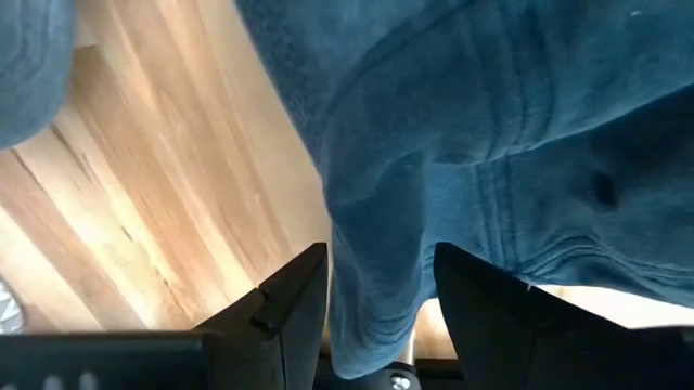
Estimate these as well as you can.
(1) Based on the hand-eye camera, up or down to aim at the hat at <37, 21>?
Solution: Up
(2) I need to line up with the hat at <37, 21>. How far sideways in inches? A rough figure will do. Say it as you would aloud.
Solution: Five inches left
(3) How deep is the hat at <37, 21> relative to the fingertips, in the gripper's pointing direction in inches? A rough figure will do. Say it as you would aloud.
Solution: Two inches
